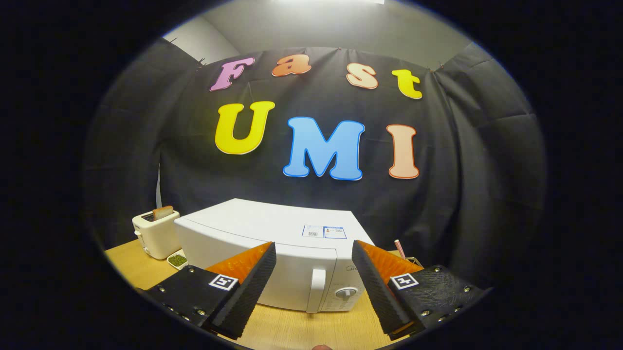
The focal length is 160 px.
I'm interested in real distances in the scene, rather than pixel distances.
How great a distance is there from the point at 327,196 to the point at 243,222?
43.8 centimetres

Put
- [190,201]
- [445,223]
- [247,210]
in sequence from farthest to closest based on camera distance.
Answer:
[190,201], [445,223], [247,210]

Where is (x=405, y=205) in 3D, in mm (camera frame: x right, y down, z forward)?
(429, 131, 669)

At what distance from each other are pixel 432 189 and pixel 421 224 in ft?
0.667

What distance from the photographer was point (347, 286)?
21.5 cm

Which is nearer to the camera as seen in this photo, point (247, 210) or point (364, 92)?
point (247, 210)

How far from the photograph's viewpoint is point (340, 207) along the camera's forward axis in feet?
2.261

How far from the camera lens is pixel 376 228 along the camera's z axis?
0.680m

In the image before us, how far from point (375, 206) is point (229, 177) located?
0.706m

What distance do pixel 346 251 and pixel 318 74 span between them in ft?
3.101

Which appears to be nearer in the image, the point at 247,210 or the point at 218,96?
the point at 247,210

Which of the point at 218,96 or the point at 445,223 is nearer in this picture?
the point at 445,223

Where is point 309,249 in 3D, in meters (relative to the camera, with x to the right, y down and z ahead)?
(-0.010, 0.121, 0.228)

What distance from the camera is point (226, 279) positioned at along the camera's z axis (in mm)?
70

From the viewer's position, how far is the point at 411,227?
652mm

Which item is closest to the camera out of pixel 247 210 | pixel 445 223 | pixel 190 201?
pixel 247 210

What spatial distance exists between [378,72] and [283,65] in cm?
59.1

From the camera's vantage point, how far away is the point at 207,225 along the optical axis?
0.250 meters

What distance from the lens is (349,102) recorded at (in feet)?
2.280

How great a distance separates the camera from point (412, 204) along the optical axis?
0.661 meters

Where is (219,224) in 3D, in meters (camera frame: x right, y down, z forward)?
(-0.196, 0.100, 0.270)

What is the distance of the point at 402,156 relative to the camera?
675mm

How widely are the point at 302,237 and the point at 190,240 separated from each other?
0.760ft
